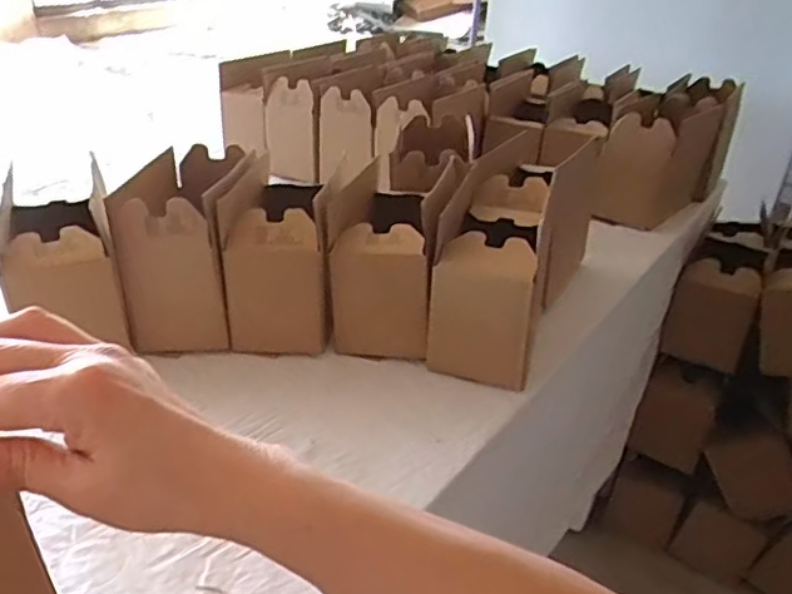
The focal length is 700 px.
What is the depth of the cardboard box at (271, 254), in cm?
83.3
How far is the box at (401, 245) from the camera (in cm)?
87.0
